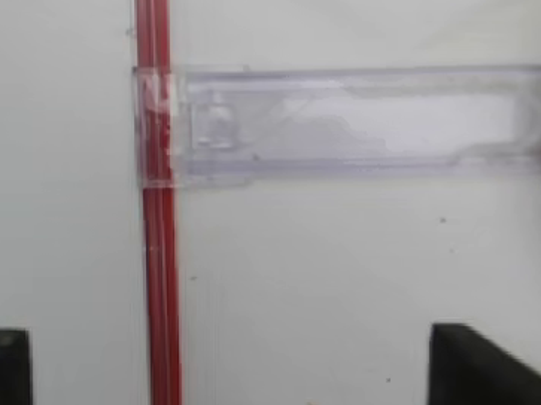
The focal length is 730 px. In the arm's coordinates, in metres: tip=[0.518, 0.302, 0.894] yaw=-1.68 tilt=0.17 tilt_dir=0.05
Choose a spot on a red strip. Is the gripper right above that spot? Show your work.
Red strip: pixel (152, 230)
Going straight down, the gripper lands at: (235, 214)
Offset right in the image: about -0.029 m
Offset up in the image: about -0.006 m
Image right, in the arm's axes = (cos(yaw), sin(yaw)) = (cos(-1.68), sin(-1.68)) = (-0.109, -0.994)
Image up, in the arm's axes = (-sin(yaw), cos(yaw)) = (0.994, -0.109)
Move = offset right * image right + offset up * image up = -0.029 * (-0.109, -0.994) + (-0.006) * (0.994, -0.109) = (-0.003, 0.029) m
Target = tip + move = (0.518, 0.302) + (-0.003, 0.029) = (0.515, 0.331) m
Distance to move = sqrt((-0.003)^2 + 0.029^2) = 0.029 m
Lined up (within 0.02 m)? 0.029 >= 0.02, so no
